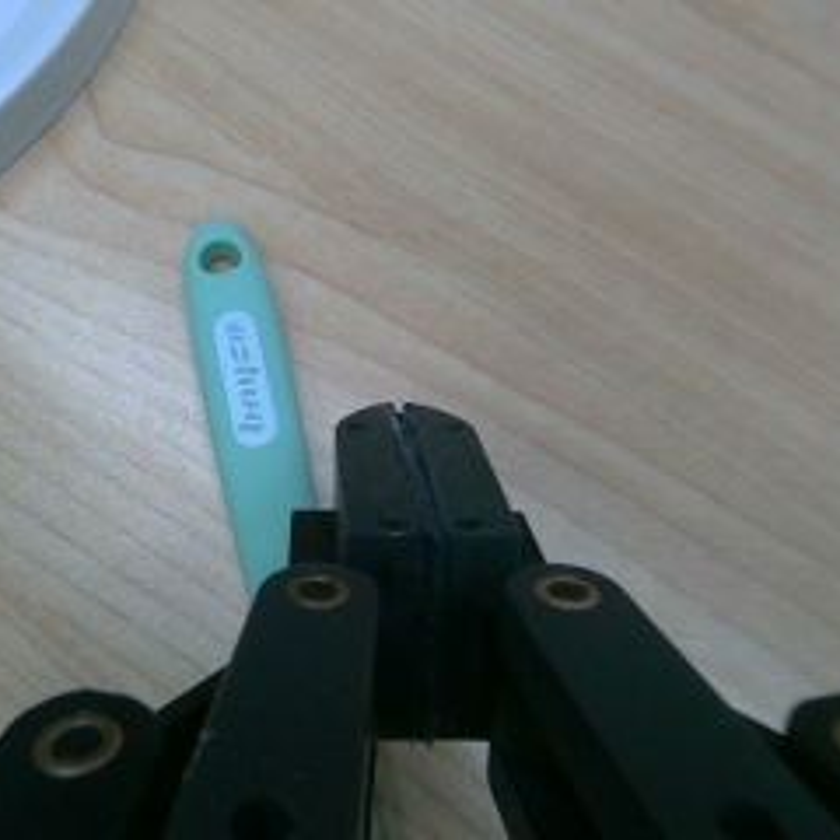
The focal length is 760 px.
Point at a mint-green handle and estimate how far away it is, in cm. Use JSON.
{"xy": [250, 400], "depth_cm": 12.2}
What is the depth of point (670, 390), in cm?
12.9
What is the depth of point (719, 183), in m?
0.144
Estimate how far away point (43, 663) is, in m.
0.113
